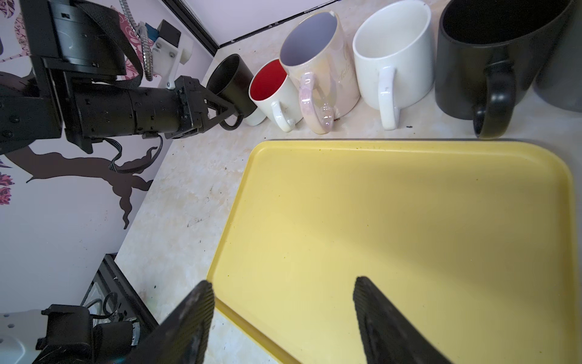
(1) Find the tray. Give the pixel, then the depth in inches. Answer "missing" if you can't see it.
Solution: (x=393, y=220), 9.2 inches
